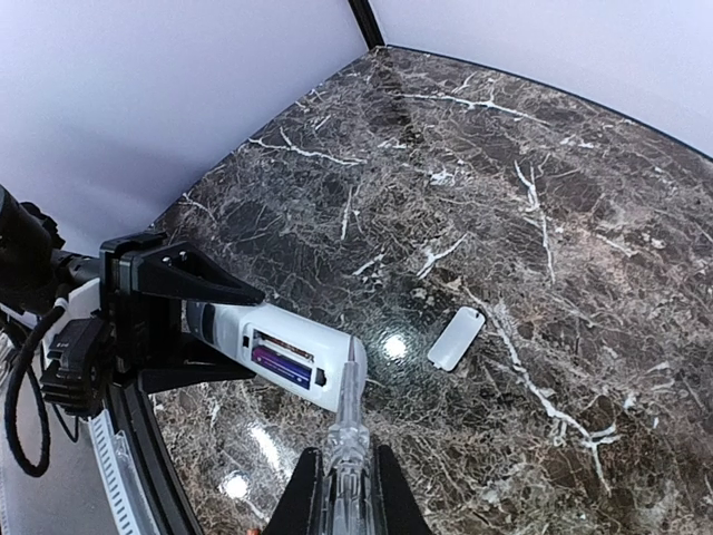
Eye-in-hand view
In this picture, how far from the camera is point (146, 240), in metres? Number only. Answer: 0.225
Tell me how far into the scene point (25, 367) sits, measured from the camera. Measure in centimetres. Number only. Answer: 12.9
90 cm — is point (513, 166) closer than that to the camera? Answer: yes
